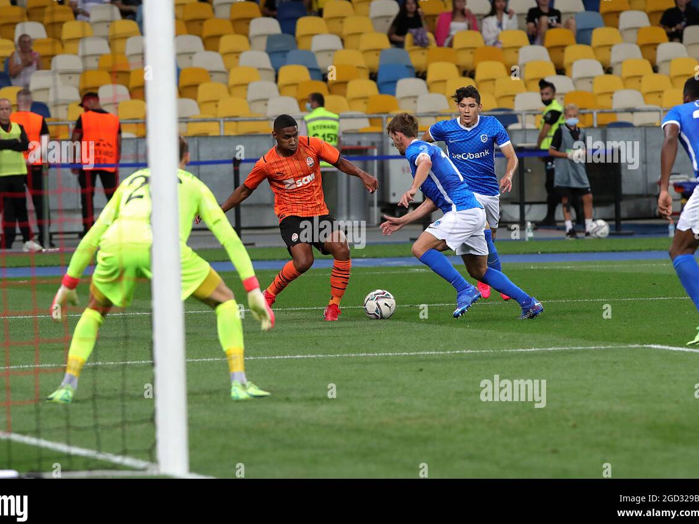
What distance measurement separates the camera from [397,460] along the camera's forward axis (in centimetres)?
557

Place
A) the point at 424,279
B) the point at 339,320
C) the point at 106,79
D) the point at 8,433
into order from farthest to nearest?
1. the point at 106,79
2. the point at 424,279
3. the point at 339,320
4. the point at 8,433

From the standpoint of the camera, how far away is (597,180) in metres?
24.3

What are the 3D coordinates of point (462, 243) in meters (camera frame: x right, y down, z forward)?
(1.05, -0.17, 11.38)

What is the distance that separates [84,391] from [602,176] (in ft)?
59.4

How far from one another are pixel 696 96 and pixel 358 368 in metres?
3.57

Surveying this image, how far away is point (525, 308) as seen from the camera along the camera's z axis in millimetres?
11196

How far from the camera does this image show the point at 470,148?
13.0m

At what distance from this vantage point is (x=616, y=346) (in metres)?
9.23

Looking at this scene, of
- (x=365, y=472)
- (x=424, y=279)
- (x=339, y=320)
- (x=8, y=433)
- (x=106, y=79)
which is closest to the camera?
(x=365, y=472)

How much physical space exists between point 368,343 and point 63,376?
2.57 m

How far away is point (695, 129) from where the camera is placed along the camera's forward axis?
9475mm

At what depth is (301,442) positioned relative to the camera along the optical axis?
236 inches

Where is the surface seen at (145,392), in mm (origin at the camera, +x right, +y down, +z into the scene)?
(-1276, 820, 7581)

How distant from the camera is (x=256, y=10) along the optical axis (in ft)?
88.7

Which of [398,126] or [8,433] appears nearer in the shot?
[8,433]

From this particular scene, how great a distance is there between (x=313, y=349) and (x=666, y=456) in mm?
4367

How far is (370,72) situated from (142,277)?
64.6 ft

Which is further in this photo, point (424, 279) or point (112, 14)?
point (112, 14)

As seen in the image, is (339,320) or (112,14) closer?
(339,320)

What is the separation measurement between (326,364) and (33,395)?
7.00 ft

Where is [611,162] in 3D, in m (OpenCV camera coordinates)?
(5.22, -1.99, 24.28)

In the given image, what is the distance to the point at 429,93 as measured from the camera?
25.5 m
